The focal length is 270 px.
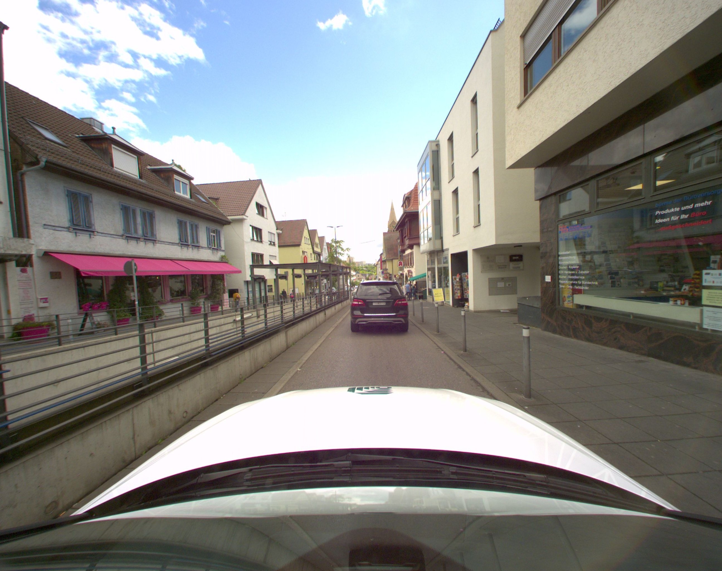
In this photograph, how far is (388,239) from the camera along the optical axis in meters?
67.0

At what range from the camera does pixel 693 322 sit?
406cm

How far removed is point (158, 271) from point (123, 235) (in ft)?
7.70

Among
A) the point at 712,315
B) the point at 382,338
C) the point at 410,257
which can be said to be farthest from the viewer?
the point at 410,257

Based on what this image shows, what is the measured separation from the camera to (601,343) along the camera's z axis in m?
5.55

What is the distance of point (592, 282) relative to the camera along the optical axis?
255 inches

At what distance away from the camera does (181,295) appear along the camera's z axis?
19.1 m

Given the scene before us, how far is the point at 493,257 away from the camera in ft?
41.0

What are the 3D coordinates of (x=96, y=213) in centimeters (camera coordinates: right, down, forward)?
(-1216, -313, 1218)

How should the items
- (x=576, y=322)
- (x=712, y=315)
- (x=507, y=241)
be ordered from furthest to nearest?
1. (x=507, y=241)
2. (x=576, y=322)
3. (x=712, y=315)

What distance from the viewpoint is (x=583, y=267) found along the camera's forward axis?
21.4 ft

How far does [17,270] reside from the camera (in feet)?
30.9

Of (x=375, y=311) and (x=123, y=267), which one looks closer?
(x=375, y=311)

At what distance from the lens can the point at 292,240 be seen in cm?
4606

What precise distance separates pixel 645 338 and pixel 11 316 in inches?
693

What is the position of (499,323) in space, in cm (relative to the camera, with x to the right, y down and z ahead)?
(442, 130, 895)

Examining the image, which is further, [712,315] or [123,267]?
[123,267]

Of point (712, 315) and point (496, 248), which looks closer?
point (712, 315)

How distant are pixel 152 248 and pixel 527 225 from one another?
1874 cm

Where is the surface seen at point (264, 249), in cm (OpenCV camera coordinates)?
(-1123, -372, 2975)

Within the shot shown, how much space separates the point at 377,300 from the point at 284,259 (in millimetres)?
40054

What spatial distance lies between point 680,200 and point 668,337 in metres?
2.07

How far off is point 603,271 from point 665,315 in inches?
92.5
